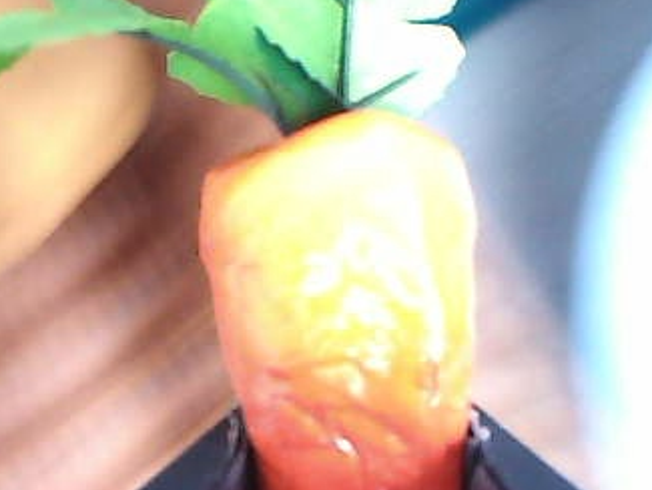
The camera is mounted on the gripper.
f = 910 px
How far back from the lens is the spot at (420, 410)?
A: 17.2cm
B: 5.5cm
C: 11.7cm
D: 8.0cm
C: 11.7cm
Quick one: depth of the spot at (394, 83)?
A: 24.9cm
B: 12.2cm
C: 6.0cm
B: 12.2cm
distance camera the spot at (285, 380)
A: 11.7cm
B: 2.0cm
C: 3.7cm
D: 6.5cm
A: 11.7cm
From the camera, how far is the spot at (346, 420)?
A: 2.9cm
B: 5.8cm
C: 23.3cm
D: 11.6cm
D: 11.6cm
The spot at (596, 33) is it farther from camera than the spot at (79, 290)?
A: Yes
B: No
A: Yes
What distance is the spot at (554, 167) from the camera at?
A: 14.7cm
B: 28.2cm
B: 28.2cm
Measure how far the spot at (596, 33) and the spot at (79, 290) are from each other.
A: 17.7cm
B: 45.6cm
C: 28.4cm
A: 17.7cm
Let me check the distance from the spot at (394, 83) to the spot at (554, 167).
A: 9.7cm
B: 30.4cm
C: 17.2cm
C: 17.2cm
